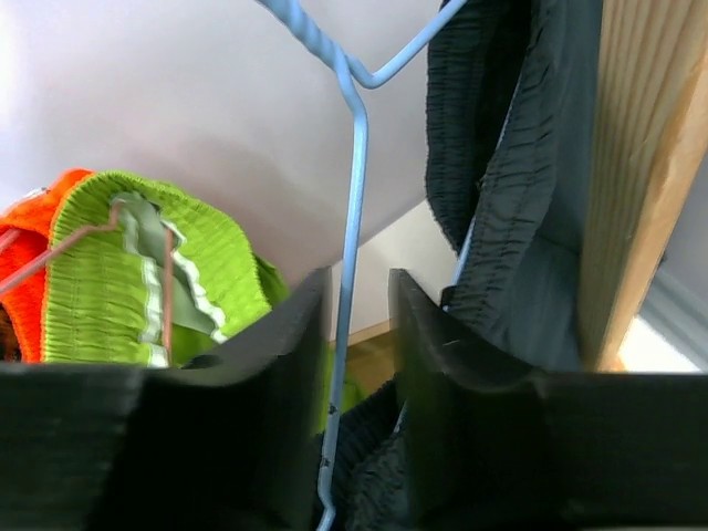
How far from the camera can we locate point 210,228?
326 mm

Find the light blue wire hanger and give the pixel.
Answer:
(355, 166)

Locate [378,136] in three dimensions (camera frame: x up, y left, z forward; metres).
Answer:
(0.151, -0.035, 0.556)

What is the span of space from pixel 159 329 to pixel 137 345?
22mm

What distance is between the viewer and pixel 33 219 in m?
0.27

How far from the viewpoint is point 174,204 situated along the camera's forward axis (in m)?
0.32

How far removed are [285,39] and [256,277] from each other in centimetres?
26.8

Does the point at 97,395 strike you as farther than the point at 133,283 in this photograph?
No

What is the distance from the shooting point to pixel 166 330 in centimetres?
28.9

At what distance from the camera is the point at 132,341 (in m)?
0.27

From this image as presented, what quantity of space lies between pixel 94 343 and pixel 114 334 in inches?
0.50

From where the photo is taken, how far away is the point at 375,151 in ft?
1.86

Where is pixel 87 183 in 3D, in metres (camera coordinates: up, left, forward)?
(0.044, 0.159, 0.269)

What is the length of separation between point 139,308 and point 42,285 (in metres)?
0.05

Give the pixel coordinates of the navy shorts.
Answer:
(520, 188)

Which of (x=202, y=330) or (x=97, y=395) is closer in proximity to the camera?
(x=97, y=395)

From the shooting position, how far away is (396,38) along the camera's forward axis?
496 mm

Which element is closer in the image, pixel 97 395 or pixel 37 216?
pixel 97 395

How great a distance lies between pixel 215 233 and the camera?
325 mm
